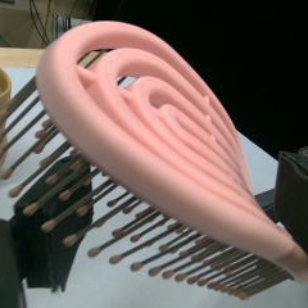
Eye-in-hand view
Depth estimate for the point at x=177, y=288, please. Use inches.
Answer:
8.6
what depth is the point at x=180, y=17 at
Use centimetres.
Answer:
125.1
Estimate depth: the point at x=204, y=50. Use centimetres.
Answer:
121.6
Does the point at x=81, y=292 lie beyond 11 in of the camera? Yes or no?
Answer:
no
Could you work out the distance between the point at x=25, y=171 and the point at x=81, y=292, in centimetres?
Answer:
11.7
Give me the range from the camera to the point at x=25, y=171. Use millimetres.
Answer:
247
